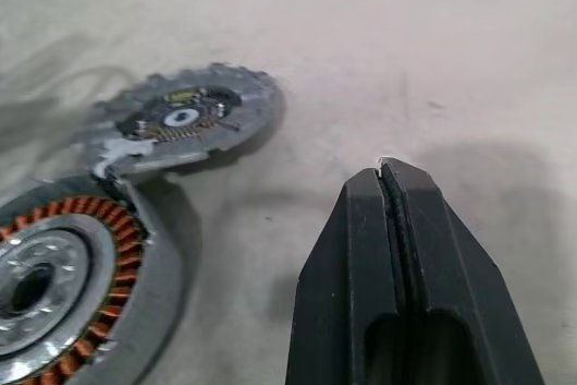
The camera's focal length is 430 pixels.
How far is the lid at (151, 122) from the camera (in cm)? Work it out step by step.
Real size ≈ 8.7 cm
Edges: (78, 139), (275, 96)
Apparent size = √((275 - 78)² + (139 - 96)²) = 202 px
Depth = focal length · real size / apparent size = 430 · 8.7 / 202 = 18.5 cm
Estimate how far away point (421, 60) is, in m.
0.21
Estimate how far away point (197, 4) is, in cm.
28.4
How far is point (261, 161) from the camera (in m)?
0.19
